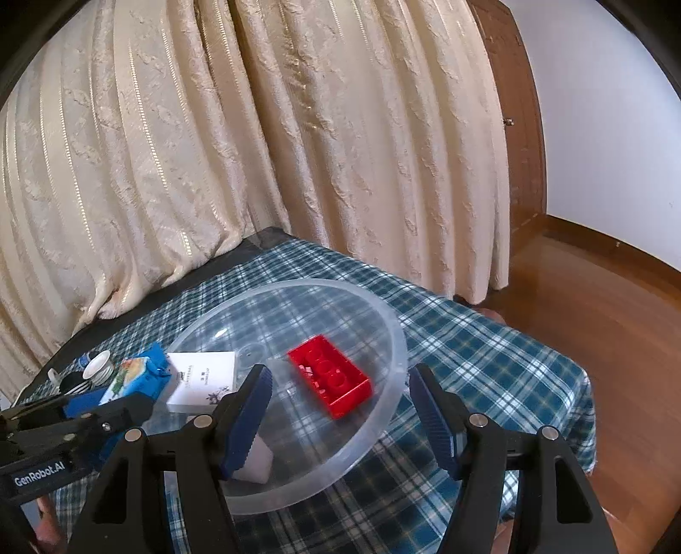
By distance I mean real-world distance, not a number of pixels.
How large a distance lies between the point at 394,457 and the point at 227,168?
22.58 inches

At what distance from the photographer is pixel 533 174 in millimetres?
1362

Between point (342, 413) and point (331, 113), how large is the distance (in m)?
0.637

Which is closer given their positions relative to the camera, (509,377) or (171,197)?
(509,377)

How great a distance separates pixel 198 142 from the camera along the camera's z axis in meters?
0.457

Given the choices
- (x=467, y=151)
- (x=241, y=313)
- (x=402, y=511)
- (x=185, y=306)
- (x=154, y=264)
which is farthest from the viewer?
(x=467, y=151)

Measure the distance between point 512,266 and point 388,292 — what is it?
159.5 centimetres

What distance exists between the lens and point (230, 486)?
0.129m

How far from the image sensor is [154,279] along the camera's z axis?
450 mm

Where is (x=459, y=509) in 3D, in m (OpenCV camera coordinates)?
(0.027, 0.047, 0.041)

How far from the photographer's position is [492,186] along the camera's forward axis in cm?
90.0

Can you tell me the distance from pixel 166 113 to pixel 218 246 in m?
0.372

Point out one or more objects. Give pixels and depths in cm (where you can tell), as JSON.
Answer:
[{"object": "wooden floor", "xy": [596, 298]}, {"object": "packet", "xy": [136, 375], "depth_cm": 12.1}, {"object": "red brick", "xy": [330, 379], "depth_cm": 16.8}]

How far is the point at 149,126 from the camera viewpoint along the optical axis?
37.1cm

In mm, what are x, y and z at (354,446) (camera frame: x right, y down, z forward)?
(6, 69, 111)

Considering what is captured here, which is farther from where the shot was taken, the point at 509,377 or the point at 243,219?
the point at 243,219

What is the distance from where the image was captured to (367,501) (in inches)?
4.35

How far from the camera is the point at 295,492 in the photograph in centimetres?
9.6
